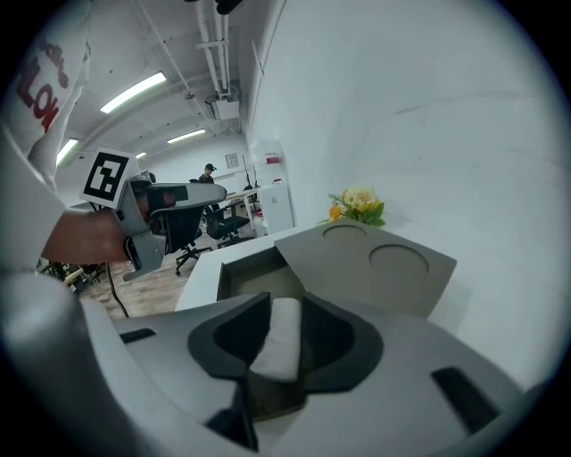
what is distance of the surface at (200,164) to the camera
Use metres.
3.91
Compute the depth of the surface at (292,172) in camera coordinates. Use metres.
1.05
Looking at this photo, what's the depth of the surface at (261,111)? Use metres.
1.36
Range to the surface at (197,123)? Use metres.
2.80
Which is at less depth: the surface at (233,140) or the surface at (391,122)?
surface at (391,122)
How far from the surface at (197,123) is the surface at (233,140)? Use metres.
1.35
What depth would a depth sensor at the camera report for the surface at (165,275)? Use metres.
1.76
